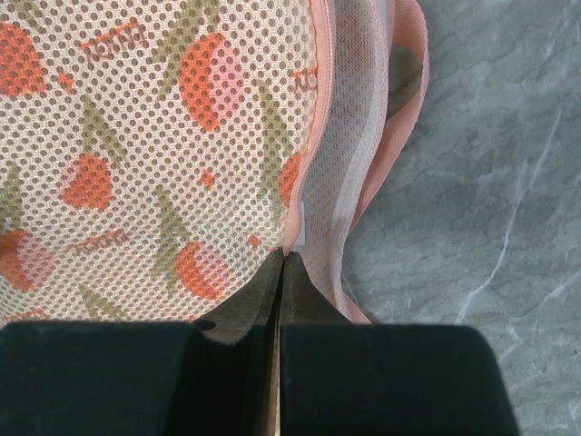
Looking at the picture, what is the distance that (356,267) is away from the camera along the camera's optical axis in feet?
0.584

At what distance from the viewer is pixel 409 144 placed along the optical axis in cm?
15.1

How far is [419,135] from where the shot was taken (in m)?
0.150

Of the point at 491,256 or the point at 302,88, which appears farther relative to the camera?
the point at 491,256

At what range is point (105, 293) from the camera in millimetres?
150

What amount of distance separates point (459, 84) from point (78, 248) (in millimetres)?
165

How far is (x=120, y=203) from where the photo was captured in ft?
0.449

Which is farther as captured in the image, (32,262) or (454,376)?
(32,262)

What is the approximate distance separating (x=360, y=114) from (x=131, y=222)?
0.097m

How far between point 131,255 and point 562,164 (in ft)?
0.591

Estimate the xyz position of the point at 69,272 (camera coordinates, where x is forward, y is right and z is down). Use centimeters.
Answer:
(14.5, -9.4, 2.3)

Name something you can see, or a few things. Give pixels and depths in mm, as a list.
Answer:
- bag (137,136): 128 mm

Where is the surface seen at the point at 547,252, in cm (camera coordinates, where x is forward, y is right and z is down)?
(15.8, 11.2, 1.6)

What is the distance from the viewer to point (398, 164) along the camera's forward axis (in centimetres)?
15.6

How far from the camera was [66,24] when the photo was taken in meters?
0.115

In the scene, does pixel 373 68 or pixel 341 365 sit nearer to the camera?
pixel 341 365

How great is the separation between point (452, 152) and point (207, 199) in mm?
103

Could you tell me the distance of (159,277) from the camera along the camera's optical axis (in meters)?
0.150
